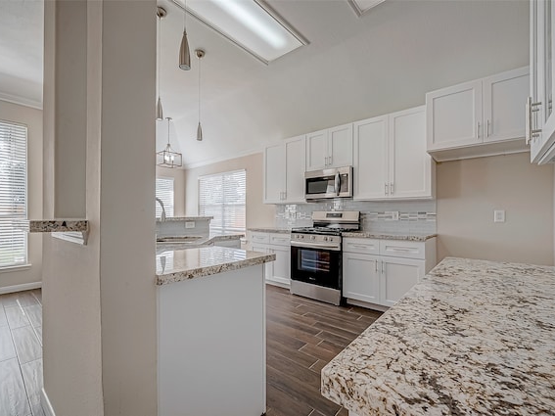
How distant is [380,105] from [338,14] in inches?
50.3

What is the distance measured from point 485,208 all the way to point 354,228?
155 cm

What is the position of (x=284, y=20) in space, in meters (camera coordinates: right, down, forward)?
(0.07, -1.96, 2.76)

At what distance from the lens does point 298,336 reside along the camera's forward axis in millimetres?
2646

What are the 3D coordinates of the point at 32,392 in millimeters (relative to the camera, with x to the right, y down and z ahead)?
(-1752, 1319, 1942)

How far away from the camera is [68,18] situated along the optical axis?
4.98ft

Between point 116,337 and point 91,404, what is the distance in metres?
0.36

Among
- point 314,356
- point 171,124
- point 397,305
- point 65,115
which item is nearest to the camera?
point 397,305

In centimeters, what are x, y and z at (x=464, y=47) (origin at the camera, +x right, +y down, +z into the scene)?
(188, -161, 261)

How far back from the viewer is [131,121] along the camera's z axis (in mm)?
1057

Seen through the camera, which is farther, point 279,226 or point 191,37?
point 279,226

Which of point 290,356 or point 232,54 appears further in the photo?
point 232,54

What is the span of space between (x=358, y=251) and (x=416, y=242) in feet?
2.27

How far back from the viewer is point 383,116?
333 cm

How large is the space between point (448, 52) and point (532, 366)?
10.5 feet

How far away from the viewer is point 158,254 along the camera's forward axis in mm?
1594

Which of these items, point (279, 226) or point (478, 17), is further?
point (279, 226)

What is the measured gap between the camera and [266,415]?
162cm

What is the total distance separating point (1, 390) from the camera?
1967mm

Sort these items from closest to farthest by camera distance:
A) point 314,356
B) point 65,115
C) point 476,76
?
point 65,115 → point 314,356 → point 476,76

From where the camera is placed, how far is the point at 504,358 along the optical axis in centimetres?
50

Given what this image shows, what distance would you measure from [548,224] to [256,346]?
122 inches

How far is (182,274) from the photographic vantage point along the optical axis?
117 centimetres
